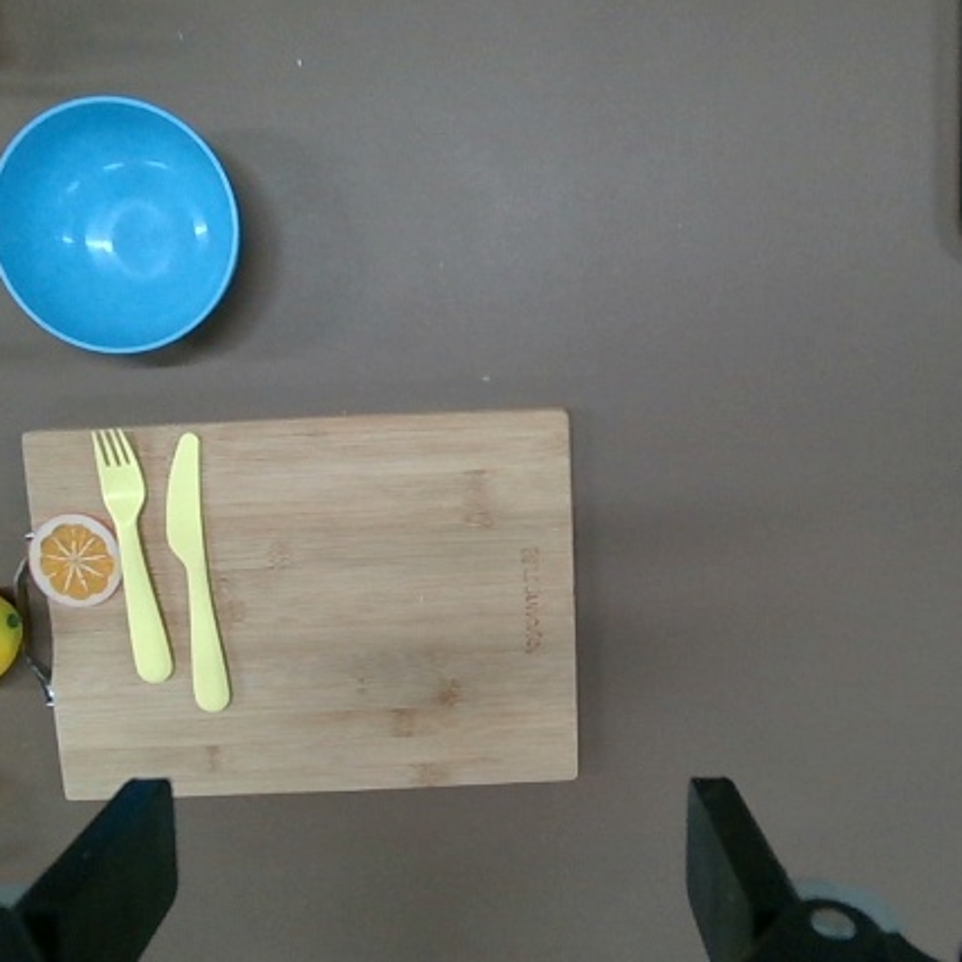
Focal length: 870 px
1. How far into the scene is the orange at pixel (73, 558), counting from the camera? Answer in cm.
approximately 52.8 cm
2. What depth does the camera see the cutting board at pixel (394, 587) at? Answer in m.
approximately 0.537 m
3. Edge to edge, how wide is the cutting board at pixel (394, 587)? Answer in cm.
approximately 32.2 cm
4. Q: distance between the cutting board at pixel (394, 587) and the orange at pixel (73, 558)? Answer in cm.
approximately 19.6 cm
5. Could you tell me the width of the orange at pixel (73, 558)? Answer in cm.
approximately 5.4 cm
